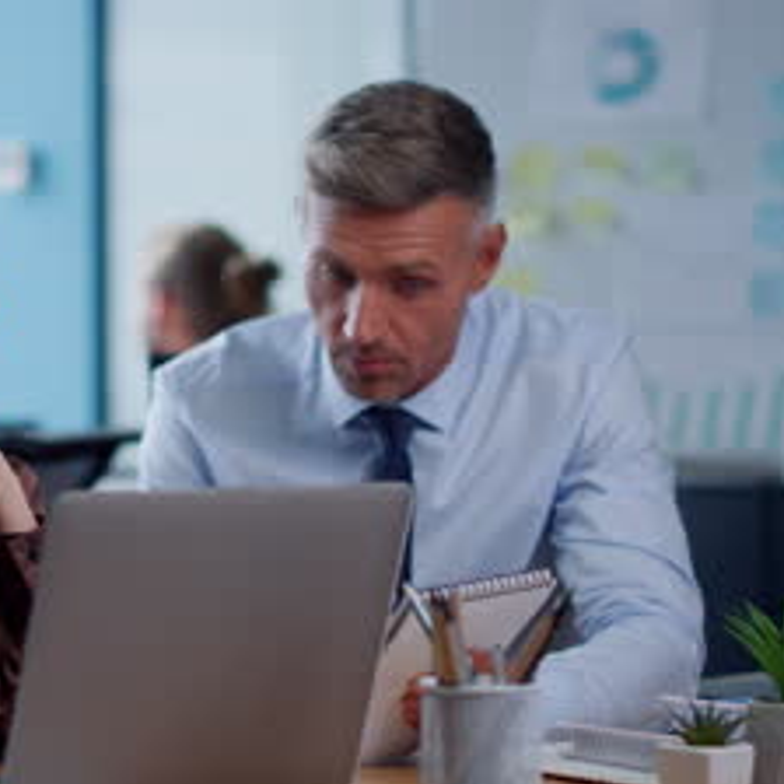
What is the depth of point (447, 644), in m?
2.566
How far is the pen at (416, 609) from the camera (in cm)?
280.1
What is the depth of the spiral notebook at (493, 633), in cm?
284.8
